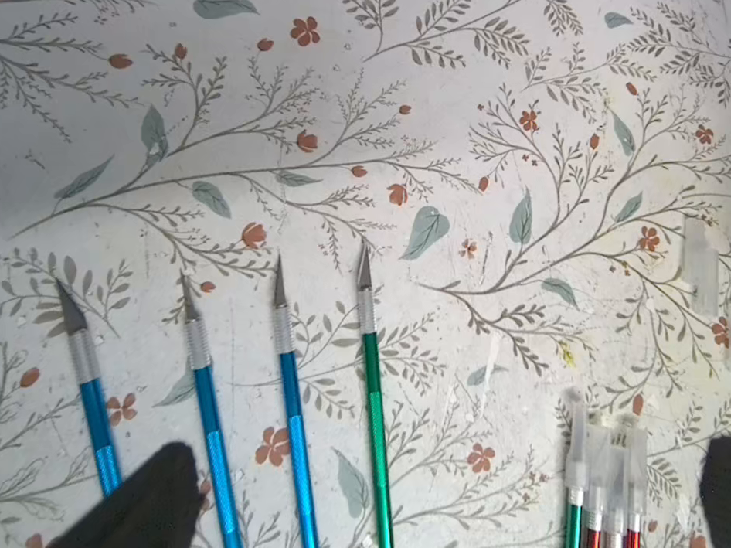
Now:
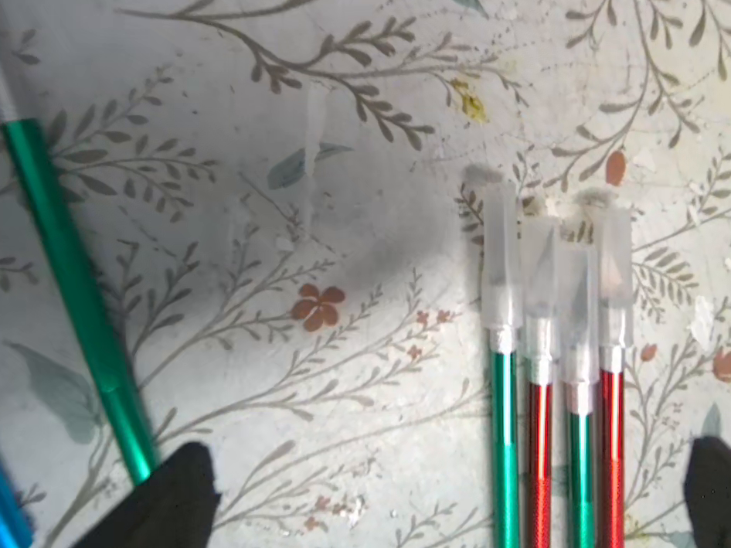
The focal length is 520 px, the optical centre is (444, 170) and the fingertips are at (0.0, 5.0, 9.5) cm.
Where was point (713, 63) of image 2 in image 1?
[689, 352]
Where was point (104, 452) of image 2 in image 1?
[363, 525]
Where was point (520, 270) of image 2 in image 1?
[588, 455]
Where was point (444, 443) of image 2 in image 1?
out of view
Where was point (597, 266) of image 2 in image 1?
[628, 461]
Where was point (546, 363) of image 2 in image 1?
[599, 517]
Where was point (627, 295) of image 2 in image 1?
[643, 483]
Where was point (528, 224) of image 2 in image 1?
[592, 429]
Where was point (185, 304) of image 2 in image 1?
[418, 443]
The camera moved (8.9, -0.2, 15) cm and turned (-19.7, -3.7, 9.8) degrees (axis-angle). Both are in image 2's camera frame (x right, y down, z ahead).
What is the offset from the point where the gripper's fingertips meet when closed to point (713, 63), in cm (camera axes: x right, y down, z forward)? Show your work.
Same point in image 1: (689, 352)
Lens distortion: small, but non-square pixels can throw off triangulation
Depth by eye: about 17.7 cm
Right of the camera: about 9.2 cm
Down from the camera: about -3.4 cm
Offset = (right, down, depth) - fingertips = (9.2, -3.4, 17.7) - (0.0, 5.0, 9.5) = (9.2, -8.4, 8.2) cm
Between the fingers? no
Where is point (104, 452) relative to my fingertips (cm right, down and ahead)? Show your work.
Same point in image 1: (363, 525)
Lens distortion: small
Corrected for the turn = (363, 525) rotated by (19.7, 3.7, -9.8) degrees = (445, 310)
Parallax in x = 445 - 104 = 341 px
Pixels from centre = 445 - 444 = 1 px
Depth = (focal length * move right - pixels from centre * move ahead) / parallax = (520 * 8.9 - 1 * 15) / 341 = (4628 - 15) / 341 = 4613 / 341 = 13.5 cm
Right of the camera: about -8.9 cm
Down from the camera: about 6.9 cm
Offset = (right, down, depth) - fingertips = (-8.9, 6.9, 13.5) - (0.0, 5.0, 9.5) = (-8.9, 1.9, 4.0) cm
Between the fingers? no
